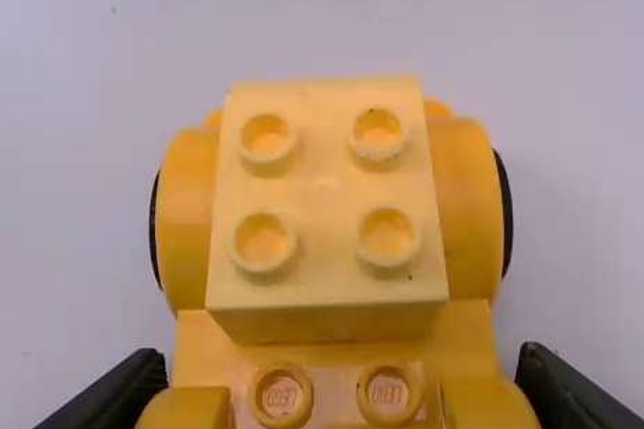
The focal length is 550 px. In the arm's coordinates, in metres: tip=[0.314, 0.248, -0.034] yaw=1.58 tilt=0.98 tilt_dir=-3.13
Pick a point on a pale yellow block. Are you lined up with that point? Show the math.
Pale yellow block: pixel (328, 160)
Going straight down, the gripper lands at: (339, 377)
Offset right in the image ~ -0.001 m
Offset up in the image ~ 0.023 m
Image right, in the arm's axes = (cos(yaw), sin(yaw)) = (cos(1.58), sin(1.58)) = (-0.009, 1.000)
Image up, in the arm's axes = (-sin(yaw), cos(yaw)) = (-1.000, -0.009)
Move = offset right * image right + offset up * image up = -0.001 * (-0.009, 1.000) + 0.023 * (-1.000, -0.009) = (-0.023, -0.001) m
Target = tip + move = (0.314, 0.248) + (-0.023, -0.001) = (0.291, 0.247) m
Length of the move = sqrt((-0.023)**2 + (-0.001)**2) = 0.023 m
Lined up (within 0.02 m)? 0.023 >= 0.02, so no
